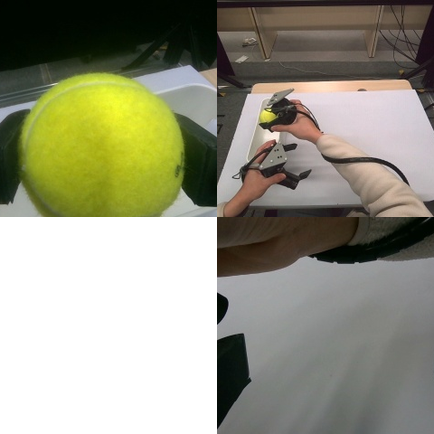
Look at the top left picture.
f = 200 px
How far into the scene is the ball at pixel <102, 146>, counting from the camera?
Roughly 6.9 centimeters.
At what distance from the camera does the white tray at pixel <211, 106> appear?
Roughly 20.3 centimeters.
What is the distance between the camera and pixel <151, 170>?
Roughly 7.2 centimeters.
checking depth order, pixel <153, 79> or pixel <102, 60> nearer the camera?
Pixel <153, 79>.
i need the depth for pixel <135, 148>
Roughly 7.1 centimeters.
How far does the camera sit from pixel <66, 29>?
Roughly 94.2 centimeters.
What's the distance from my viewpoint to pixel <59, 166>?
Roughly 6.9 centimeters.
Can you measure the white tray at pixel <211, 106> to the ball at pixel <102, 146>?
Roughly 16.7 centimeters.
